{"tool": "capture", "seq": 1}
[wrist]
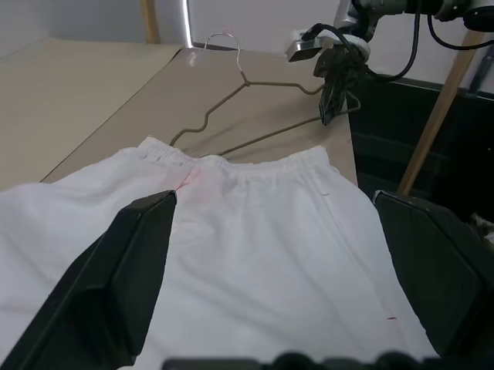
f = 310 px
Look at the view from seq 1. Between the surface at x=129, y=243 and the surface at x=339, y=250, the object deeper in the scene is the surface at x=339, y=250.
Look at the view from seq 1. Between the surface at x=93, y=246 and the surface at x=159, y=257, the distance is 23 mm.
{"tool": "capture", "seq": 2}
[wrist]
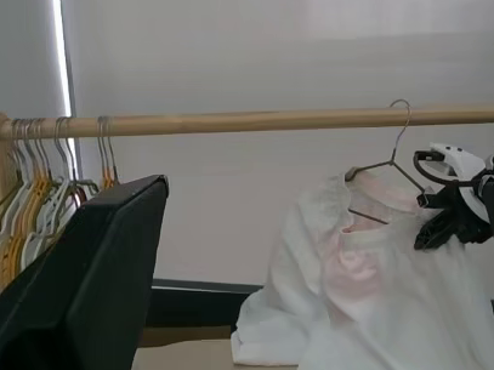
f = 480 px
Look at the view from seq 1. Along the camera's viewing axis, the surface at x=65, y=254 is 294 mm out.
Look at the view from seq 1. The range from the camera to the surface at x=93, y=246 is 68 mm.
